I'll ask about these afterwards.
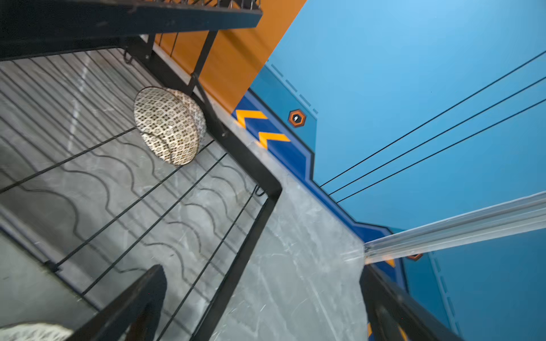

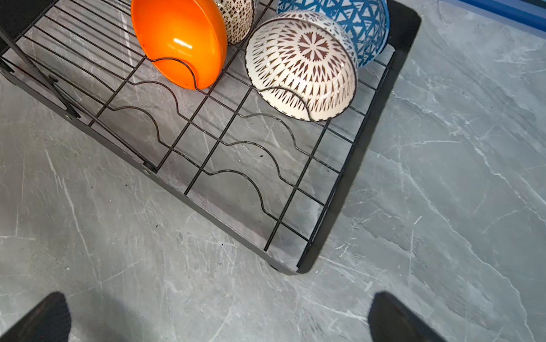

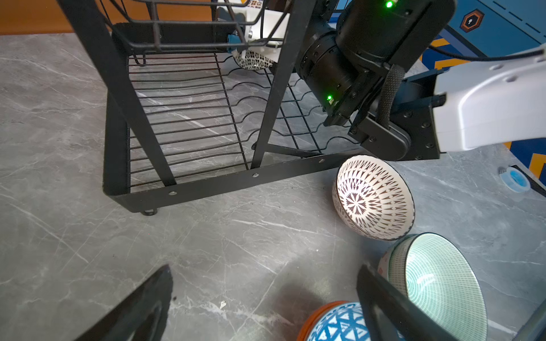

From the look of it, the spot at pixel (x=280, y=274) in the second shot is 30 centimetres from the camera.
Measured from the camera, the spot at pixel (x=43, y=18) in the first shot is 8 centimetres away.
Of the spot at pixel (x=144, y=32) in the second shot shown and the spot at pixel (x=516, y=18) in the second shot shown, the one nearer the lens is the spot at pixel (x=144, y=32) in the second shot shown.
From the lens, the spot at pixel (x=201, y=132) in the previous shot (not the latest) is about 33 centimetres away.
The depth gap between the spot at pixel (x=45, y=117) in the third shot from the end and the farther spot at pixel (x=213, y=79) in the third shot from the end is 23 centimetres.
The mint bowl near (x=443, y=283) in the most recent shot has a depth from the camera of 24 centimetres.
